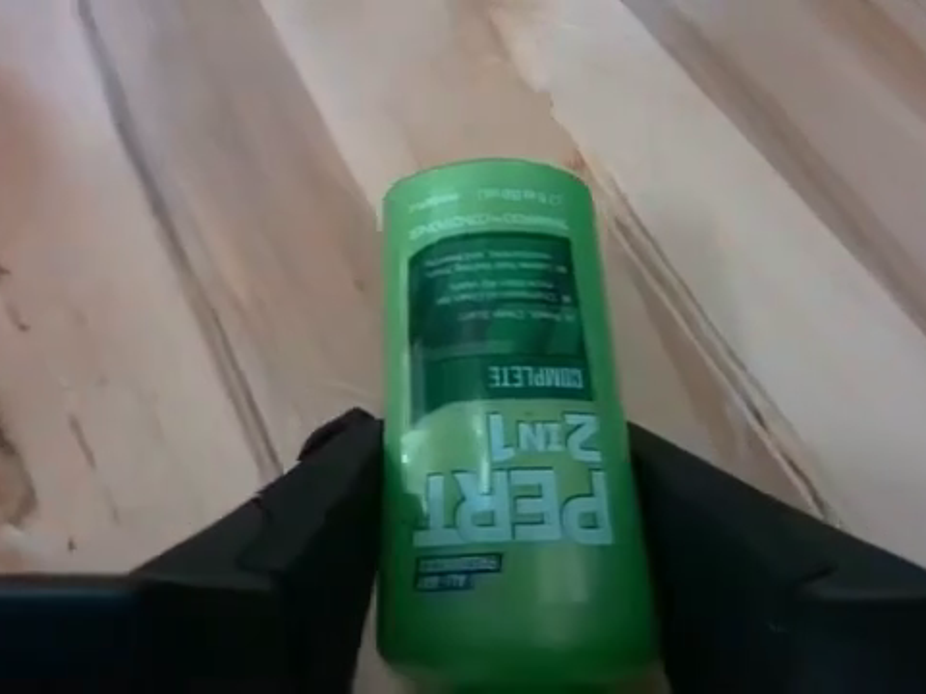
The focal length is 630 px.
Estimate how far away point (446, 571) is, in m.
0.077
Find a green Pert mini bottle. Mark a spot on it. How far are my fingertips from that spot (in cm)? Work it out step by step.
Where the fingertips would meet: at (500, 463), depth ≈ 11.0 cm
Green Pert mini bottle: at (512, 581), depth ≈ 7.5 cm
Ahead = object depth − fingertip depth = 7.5 − 11.0 = -3.5 cm
Right of the fingertips ≈ -0.2 cm
Down from the fingertips ≈ 0.8 cm
Straight-line distance = √(ahead² + right² + down²) = √((-3.5)² + (-0.2)² + 0.8²) = 3.6 cm
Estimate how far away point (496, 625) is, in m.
0.074
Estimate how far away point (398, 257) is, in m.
0.097
